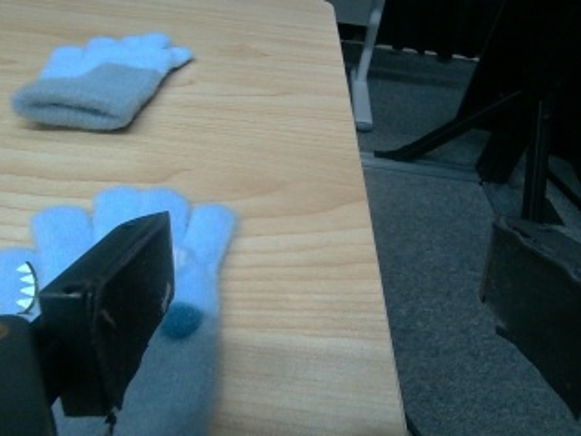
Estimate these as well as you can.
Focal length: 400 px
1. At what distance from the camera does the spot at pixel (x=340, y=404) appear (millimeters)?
121
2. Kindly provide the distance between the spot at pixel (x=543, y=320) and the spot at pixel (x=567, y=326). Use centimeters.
0.5
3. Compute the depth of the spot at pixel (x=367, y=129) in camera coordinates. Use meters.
1.440
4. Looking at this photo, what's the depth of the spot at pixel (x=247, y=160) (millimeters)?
206
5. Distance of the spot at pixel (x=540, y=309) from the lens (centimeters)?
7.4
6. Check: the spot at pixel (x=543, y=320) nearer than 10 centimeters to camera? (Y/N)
Y.
